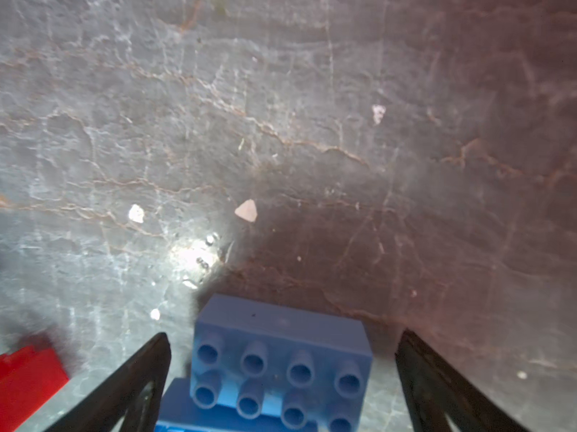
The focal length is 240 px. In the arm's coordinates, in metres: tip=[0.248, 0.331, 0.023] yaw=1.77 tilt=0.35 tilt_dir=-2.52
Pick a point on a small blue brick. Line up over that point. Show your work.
Small blue brick: pixel (276, 357)
Going straight down, the gripper lands at: (277, 348)
Offset right in the picture: about 0.001 m
Offset up in the picture: about 0.003 m
Picture right, in the arm's axes = (cos(yaw), sin(yaw)) = (cos(1.77), sin(1.77)) = (-0.198, 0.980)
Picture up, in the arm's axes = (-sin(yaw), cos(yaw)) = (-0.980, -0.198)
Move = offset right * picture right + offset up * picture up = 0.001 * (-0.198, 0.980) + 0.003 * (-0.980, -0.198) = (-0.003, 0.000) m
New position = tip + move = (0.248, 0.331) + (-0.003, 0.000) = (0.245, 0.331) m
Length of the move = sqrt((-0.003)^2 + 0.000^2) = 0.003 m
Lined up to begin with (within 0.02 m)? 0.003 < 0.02, so yes
